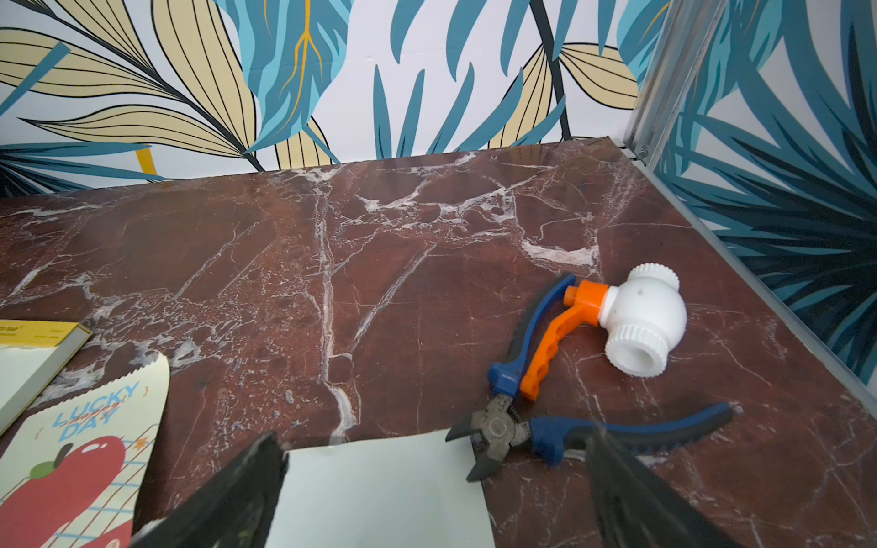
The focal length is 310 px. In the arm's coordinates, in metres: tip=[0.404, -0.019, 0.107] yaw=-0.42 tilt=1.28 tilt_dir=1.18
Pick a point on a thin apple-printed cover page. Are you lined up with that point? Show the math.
Thin apple-printed cover page: pixel (74, 459)
Spot straight below the gripper: (443, 511)
Error right in the picture ≈ -0.221 m
Error up in the picture ≈ 0.023 m
Picture right, in the arm's axes = (cos(yaw), sin(yaw)) = (cos(-0.42), sin(-0.42)) = (0.913, -0.408)
Picture up, in the arm's axes = (-sin(yaw), cos(yaw)) = (0.408, 0.913)
Move = error right · picture right + error up · picture up = -0.221 · (0.913, -0.408) + 0.023 · (0.408, 0.913) = (-0.192, 0.111) m
Target = tip + move = (0.404, -0.019) + (-0.192, 0.111) = (0.212, 0.092) m
Length of the move = √((-0.192)² + 0.111²) = 0.222 m
Lined up (within 0.02 m)? 0.222 ≥ 0.02, so no
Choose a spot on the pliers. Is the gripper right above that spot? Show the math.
Pliers: pixel (549, 434)
Spot straight below the gripper: (443, 511)
Error right in the picture ≈ 0.057 m
Error up in the picture ≈ 0.028 m
Picture right, in the arm's axes = (cos(yaw), sin(yaw)) = (cos(-0.42), sin(-0.42)) = (0.913, -0.408)
Picture up, in the arm's axes = (-sin(yaw), cos(yaw)) = (0.408, 0.913)
Move = error right · picture right + error up · picture up = 0.057 · (0.913, -0.408) + 0.028 · (0.408, 0.913) = (0.063, 0.002) m
Target = tip + move = (0.404, -0.019) + (0.063, 0.002) = (0.467, -0.017) m
Length of the move = √(0.063² + 0.002²) = 0.063 m
Lined up (within 0.02 m)? 0.063 ≥ 0.02, so no
